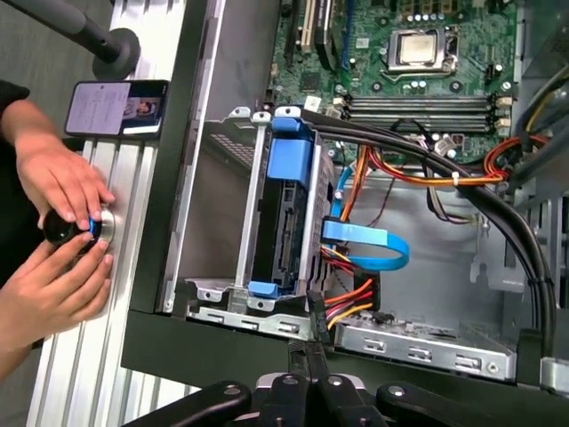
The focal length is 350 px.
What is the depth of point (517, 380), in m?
0.16
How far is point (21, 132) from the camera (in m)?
0.46
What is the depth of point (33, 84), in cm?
167.5
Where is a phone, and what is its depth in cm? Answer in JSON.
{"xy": [125, 108], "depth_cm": 46.2}
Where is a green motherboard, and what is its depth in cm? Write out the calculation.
Location: (421, 53)
Edges: (270, 80), (513, 80)
Apparent size = 513 - 270 = 243 px
Physical size ≈ 24.5 cm
Distance = focal length * physical size / apparent size = 350 * 24.5 / 243 = 35.3 cm
